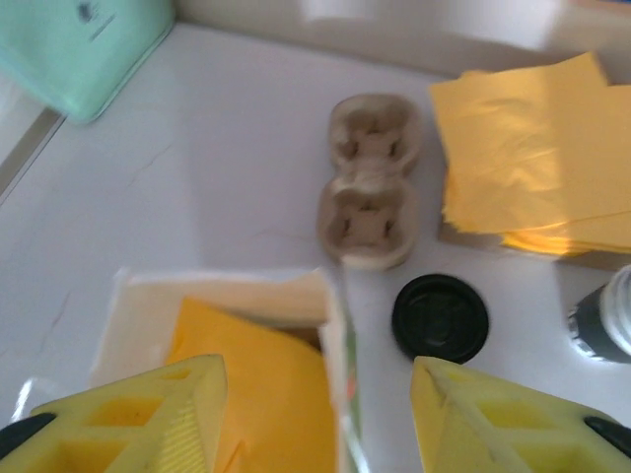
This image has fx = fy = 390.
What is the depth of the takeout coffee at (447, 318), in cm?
35.8
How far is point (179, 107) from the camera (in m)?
0.596
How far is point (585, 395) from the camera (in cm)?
38.3
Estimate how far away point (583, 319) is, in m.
0.364
